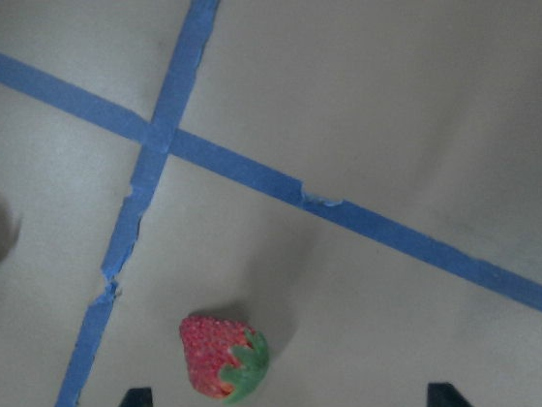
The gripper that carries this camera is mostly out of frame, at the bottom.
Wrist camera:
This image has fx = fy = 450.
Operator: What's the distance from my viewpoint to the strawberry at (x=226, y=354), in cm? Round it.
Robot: 16 cm, roughly.
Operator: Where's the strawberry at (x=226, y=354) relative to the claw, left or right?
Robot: From what I can see, left.
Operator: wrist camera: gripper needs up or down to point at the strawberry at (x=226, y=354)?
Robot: Go up to aim at the strawberry at (x=226, y=354).
